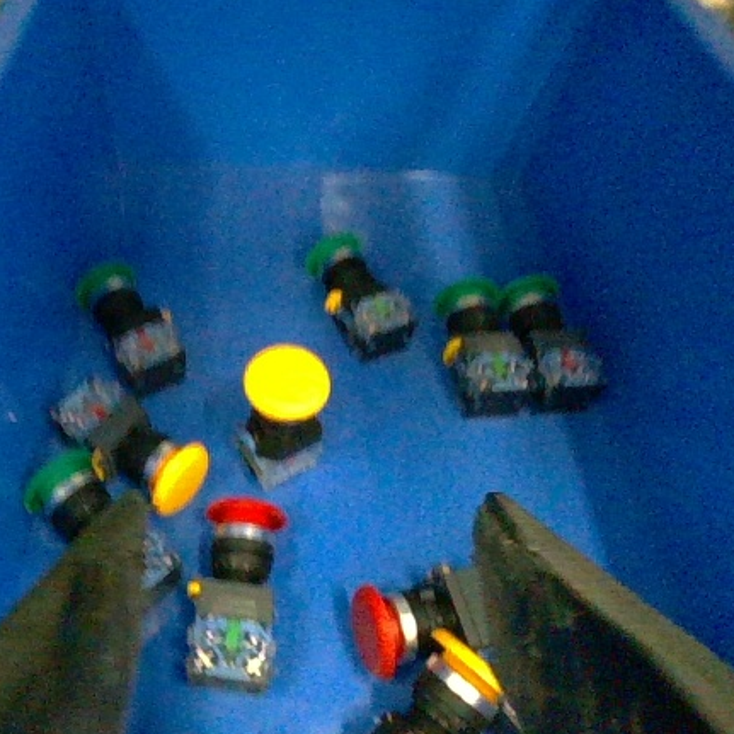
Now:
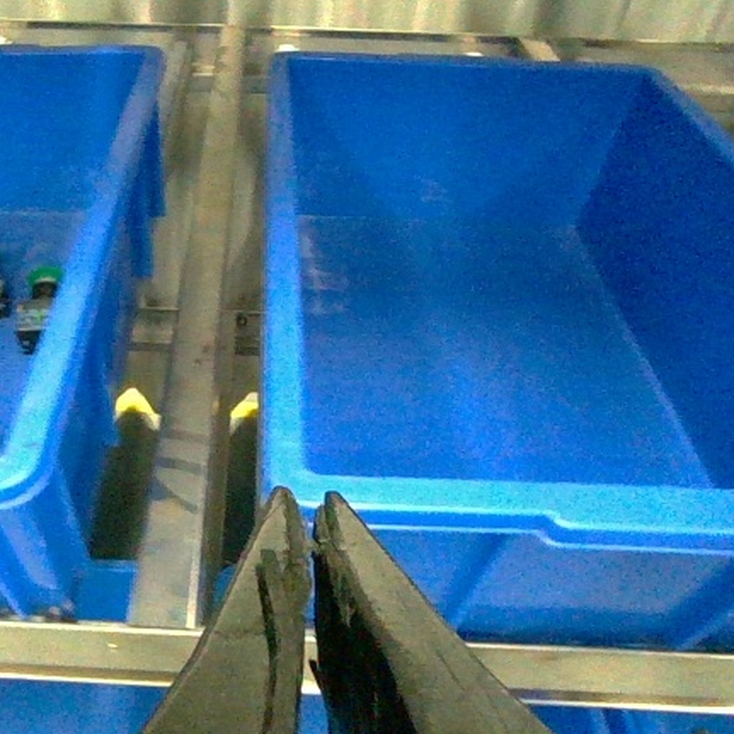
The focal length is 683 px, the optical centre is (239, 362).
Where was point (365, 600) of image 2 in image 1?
on the gripper
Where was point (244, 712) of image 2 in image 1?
on the gripper
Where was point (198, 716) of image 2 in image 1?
on the gripper
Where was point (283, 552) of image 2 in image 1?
on the gripper
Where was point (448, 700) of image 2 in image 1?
on the gripper
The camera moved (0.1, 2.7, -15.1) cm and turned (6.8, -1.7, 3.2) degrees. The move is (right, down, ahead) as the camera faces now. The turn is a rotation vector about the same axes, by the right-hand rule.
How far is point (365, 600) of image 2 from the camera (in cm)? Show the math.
In image 1: it moves with the camera, so can't triangulate
Depth ≈ 7.4 cm
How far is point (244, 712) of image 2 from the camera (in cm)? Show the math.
In image 1: it moves with the camera, so can't triangulate
Depth ≈ 6.0 cm
